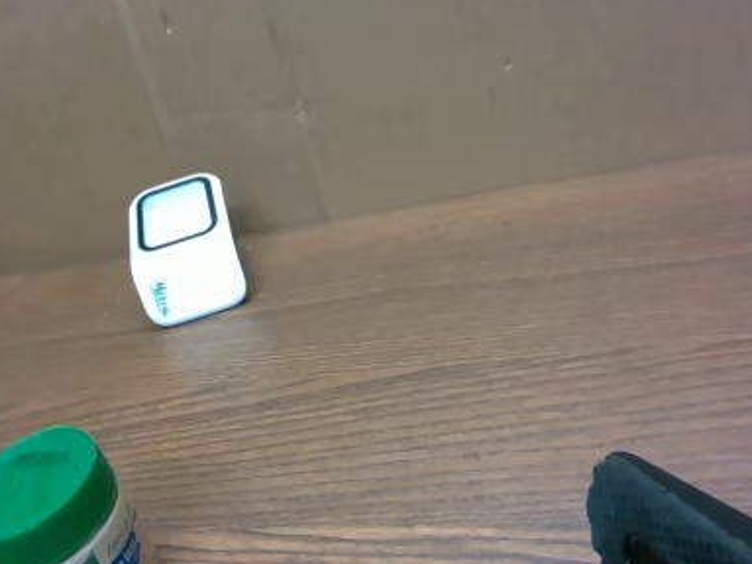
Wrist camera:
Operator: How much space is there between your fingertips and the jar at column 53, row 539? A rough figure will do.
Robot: 20 centimetres
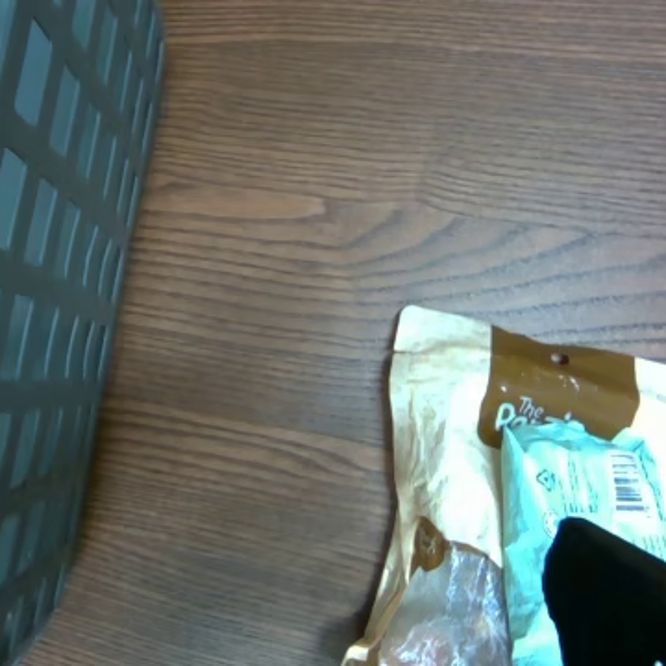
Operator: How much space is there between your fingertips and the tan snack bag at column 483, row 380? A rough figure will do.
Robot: 21 centimetres
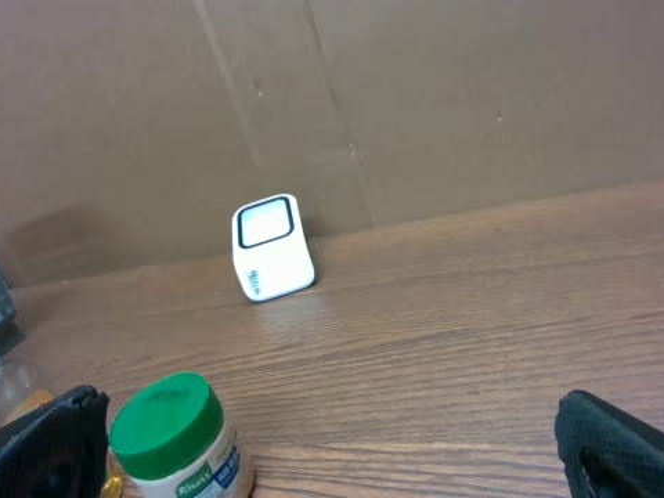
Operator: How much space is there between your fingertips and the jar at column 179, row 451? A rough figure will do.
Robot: 20 centimetres
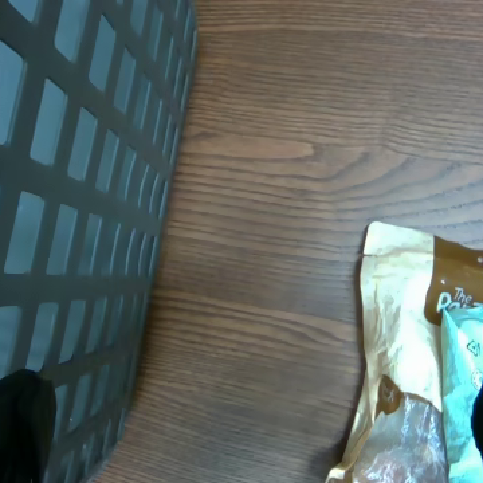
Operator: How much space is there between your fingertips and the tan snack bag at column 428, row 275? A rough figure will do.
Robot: 21 centimetres
